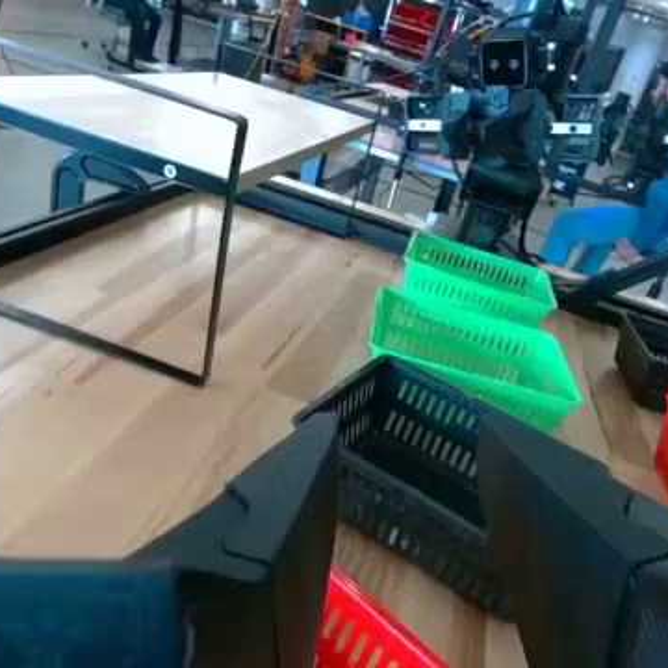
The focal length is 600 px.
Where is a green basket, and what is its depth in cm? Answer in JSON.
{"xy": [498, 359], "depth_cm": 50.8}
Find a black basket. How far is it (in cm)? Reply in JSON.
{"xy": [407, 418], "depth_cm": 40.6}
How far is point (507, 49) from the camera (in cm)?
53.0
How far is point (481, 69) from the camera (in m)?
0.545
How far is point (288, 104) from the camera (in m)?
0.635
